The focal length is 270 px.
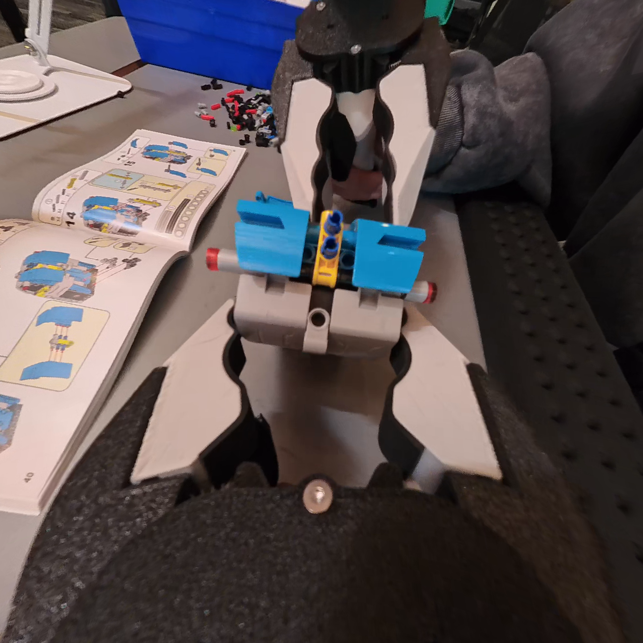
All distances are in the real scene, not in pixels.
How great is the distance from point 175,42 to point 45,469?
1.895ft

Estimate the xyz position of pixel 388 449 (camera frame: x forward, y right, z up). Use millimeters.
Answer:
(76, 19, -36)

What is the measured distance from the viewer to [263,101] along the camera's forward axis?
16.26 inches

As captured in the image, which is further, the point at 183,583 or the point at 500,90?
the point at 500,90

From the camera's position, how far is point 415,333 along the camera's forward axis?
0.339 feet

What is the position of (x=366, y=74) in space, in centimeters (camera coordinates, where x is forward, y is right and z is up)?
(15.7, 2.6, 14.4)

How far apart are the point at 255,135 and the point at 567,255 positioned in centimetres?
40.8

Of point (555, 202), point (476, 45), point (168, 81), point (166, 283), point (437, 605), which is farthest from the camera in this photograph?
point (476, 45)

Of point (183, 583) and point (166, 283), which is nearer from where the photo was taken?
point (183, 583)

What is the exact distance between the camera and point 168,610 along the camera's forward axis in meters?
0.039

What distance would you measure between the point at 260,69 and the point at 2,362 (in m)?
0.508

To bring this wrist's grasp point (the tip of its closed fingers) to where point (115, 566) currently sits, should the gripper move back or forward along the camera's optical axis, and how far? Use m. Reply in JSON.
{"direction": "back", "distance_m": 0.110}

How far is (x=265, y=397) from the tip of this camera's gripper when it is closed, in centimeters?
7.6

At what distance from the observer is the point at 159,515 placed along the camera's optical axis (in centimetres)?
5.2

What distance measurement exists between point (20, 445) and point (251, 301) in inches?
6.06

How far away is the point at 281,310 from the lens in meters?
0.095

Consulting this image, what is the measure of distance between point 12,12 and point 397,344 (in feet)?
8.900

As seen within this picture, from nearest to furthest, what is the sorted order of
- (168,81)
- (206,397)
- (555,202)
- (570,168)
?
1. (206,397)
2. (570,168)
3. (555,202)
4. (168,81)

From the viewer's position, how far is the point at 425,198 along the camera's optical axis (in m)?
0.337

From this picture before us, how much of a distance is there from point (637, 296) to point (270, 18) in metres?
0.539

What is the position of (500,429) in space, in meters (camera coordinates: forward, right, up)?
(0.068, 0.045, -0.027)

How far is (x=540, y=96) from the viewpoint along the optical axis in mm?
266

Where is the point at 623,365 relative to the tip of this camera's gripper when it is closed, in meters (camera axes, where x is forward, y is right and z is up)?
(0.062, 0.240, -0.050)

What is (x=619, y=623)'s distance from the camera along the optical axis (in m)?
0.119

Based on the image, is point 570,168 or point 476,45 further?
point 476,45

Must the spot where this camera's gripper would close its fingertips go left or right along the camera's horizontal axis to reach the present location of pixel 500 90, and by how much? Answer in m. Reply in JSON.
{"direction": "right", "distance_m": 0.176}

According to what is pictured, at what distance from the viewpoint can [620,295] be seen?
9.02 inches
